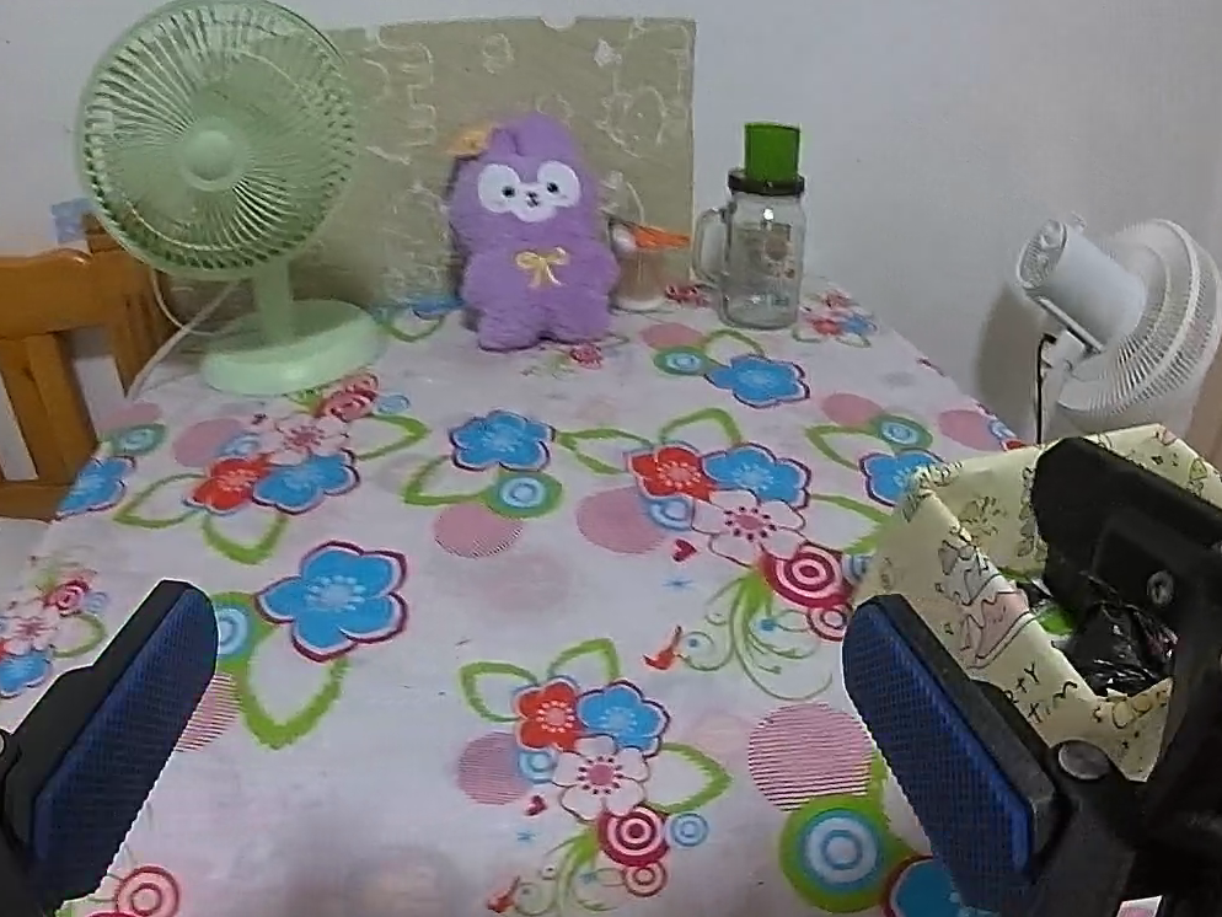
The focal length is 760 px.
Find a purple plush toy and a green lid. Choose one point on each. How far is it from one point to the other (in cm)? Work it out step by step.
Purple plush toy: at (528, 240), depth ≈ 65.1 cm
Green lid: at (772, 153), depth ≈ 62.8 cm
Offset across the image ≈ 23.1 cm
Depth offset = 65.1 - 62.8 = 2.3 cm
Total distance = √(offset across the image² + depth offset²) = √(23.1² + 2.3²) = 23.2 cm
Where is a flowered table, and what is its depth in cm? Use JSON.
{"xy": [494, 534], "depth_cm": 44.0}
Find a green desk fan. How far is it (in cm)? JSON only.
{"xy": [224, 177], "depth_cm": 48.6}
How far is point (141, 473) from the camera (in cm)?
50.4
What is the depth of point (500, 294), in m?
0.653
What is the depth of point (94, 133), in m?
0.467
